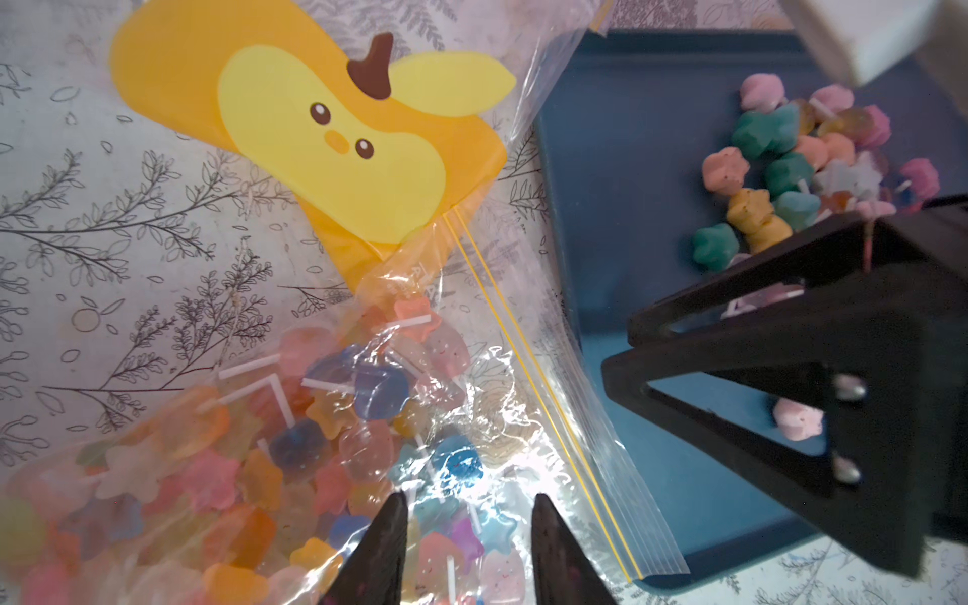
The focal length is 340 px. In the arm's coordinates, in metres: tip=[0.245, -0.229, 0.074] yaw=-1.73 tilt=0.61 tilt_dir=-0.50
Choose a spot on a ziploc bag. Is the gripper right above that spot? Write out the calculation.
Ziploc bag: pixel (425, 394)
Spot straight below the gripper: (443, 449)
Gap right in the picture ≈ -0.009 m
Gap up in the picture ≈ 0.022 m
Picture right, in the arm's axes = (cos(yaw), sin(yaw)) = (cos(-1.73), sin(-1.73)) = (-0.159, -0.987)
Picture up, in the arm's axes = (-sin(yaw), cos(yaw)) = (0.987, -0.159)
Move = gap right × picture right + gap up × picture up = -0.009 × (-0.159, -0.987) + 0.022 × (0.987, -0.159) = (0.023, 0.005) m
Goal = tip + move = (0.245, -0.229) + (0.023, 0.005) = (0.268, -0.224) m
Length of the move = √(0.023² + 0.005²) = 0.024 m
Lined up (within 0.02 m)? 0.024 ≥ 0.02, so no
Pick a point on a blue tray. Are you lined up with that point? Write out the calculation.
Blue tray: pixel (640, 110)
Spot straight below the gripper: (443, 449)
Gap right in the picture ≈ 0.109 m
Gap up in the picture ≈ 0.163 m
Picture right, in the arm's axes = (cos(yaw), sin(yaw)) = (cos(-1.73), sin(-1.73)) = (-0.159, -0.987)
Picture up, in the arm's axes = (-sin(yaw), cos(yaw)) = (0.987, -0.159)
Move = gap right × picture right + gap up × picture up = 0.109 × (-0.159, -0.987) + 0.163 × (0.987, -0.159) = (0.144, -0.134) m
Goal = tip + move = (0.245, -0.229) + (0.144, -0.134) = (0.389, -0.363) m
Length of the move = √(0.144² + (-0.134)²) = 0.197 m
Lined up (within 0.02 m)? 0.197 ≥ 0.02, so no
